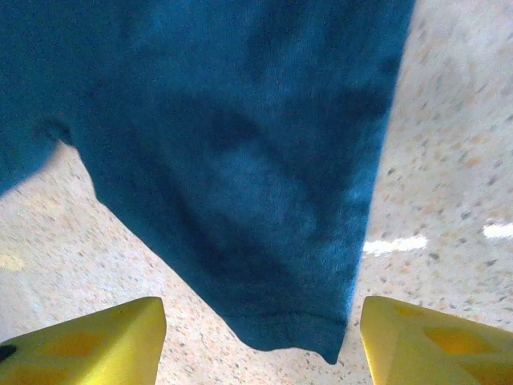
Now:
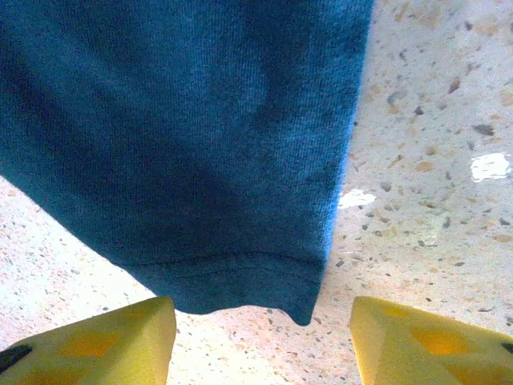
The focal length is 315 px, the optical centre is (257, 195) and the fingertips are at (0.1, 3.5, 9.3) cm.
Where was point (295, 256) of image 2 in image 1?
[327, 316]
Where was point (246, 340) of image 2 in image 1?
[289, 376]
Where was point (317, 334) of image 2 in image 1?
[340, 374]
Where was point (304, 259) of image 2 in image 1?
[333, 319]
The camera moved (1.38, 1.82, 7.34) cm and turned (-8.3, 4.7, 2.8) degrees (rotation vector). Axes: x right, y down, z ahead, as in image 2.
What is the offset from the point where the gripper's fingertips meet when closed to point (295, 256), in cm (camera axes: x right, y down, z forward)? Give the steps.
Same point in image 1: (327, 316)
Lens distortion: small
Without the rotation = (327, 316) rotated by (8.3, -4.7, -2.8) degrees = (302, 262)
Disparity in x = 302 - 295 = 7 px, too small to triangulate
Depth by eye: about 10.9 cm
Right of the camera = (x - centre x) * depth / focal length = (295 - 257) * 10.9 / 315 = 1.3 cm
Down from the camera = (y - centre y) * depth / focal length = (256 - 195) * 10.9 / 315 = 2.1 cm
Offset = (right, down, depth) - fingertips = (1.3, 2.1, 10.9) - (0.1, 3.5, 9.3) = (1.2, -1.4, 1.6) cm
Would the fingertips close on that exact spot? no
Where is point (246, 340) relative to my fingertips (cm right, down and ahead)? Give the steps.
Same point in image 1: (289, 376)
Lens distortion: small
Without the rotation = (289, 376) rotated by (8.3, -4.7, -2.8) degrees = (269, 318)
Disparity in x = 269 - 246 = 23 px
Pixels from centre = 269 - 257 = 12 px
Depth = (focal length * move right - pixels from centre * move ahead) / disparity = (315 * 1.38 - 12 * 7.34) / 23 = (434.7 - 88.08) / 23 = 346.62 / 23 = 15.1 cm
Right of the camera = (x - centre x) * depth / focal length = (246 - 257) * 15.1 / 315 = -0.5 cm
Down from the camera = (y - centre y) * depth / focal length = (340 - 195) * 15.1 / 315 = 7.0 cm
Offset = (right, down, depth) - fingertips = (-0.5, 7.0, 15.1) - (0.1, 3.5, 9.3) = (-0.6, 3.5, 5.8) cm
Would the fingertips close on that exact spot? no
